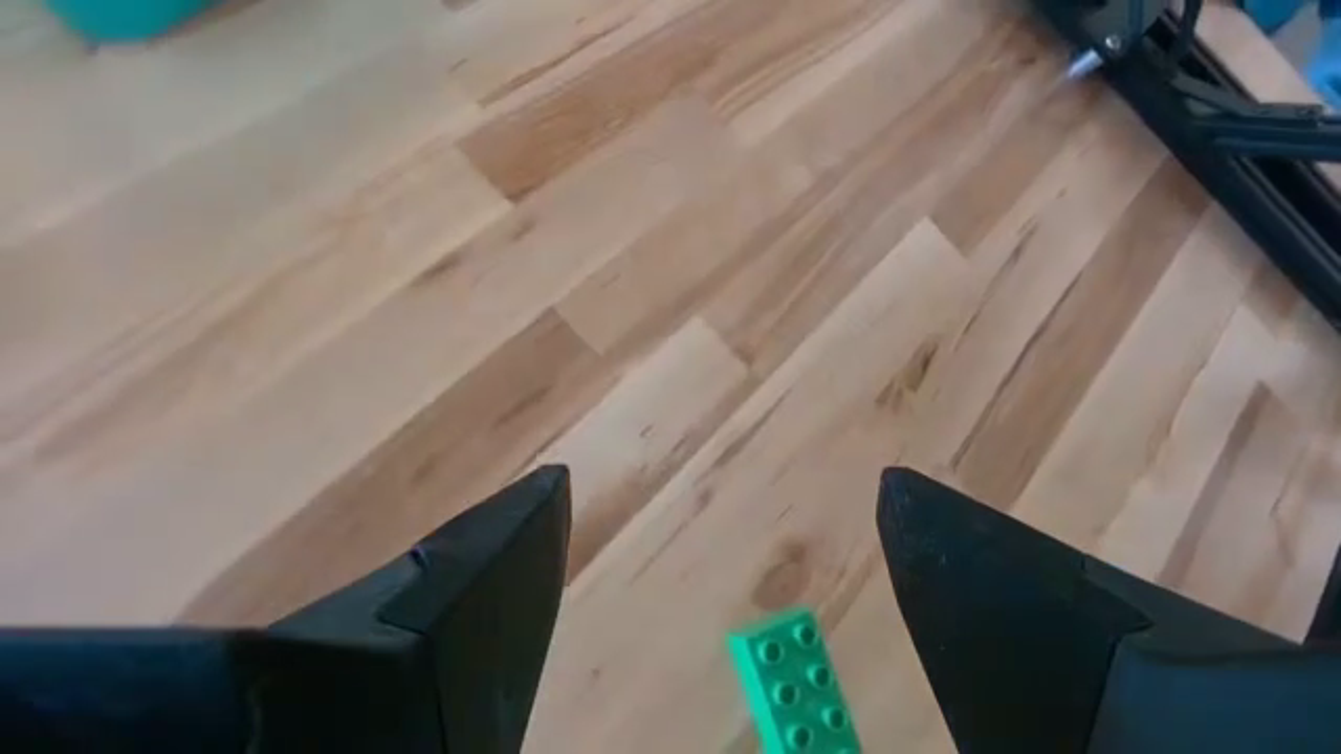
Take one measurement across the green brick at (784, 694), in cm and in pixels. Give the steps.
Real size ≈ 3.4 cm
Edge pixels: (749, 707), (832, 678)
Size in the image = √((832 − 749)² + (707 − 678)²) = 88 px
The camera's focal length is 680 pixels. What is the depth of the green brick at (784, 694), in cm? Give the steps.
Distance = focal length × real size ÷ size in the image = 680 × 3.4 ÷ 88 = 26.3 cm
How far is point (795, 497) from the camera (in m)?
0.300
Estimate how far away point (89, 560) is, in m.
0.215
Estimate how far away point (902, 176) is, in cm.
37.1
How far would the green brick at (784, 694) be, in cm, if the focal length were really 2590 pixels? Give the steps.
Distance = focal length × real size ÷ size in the image = 2590 × 3.4 ÷ 88 = 100.1 cm
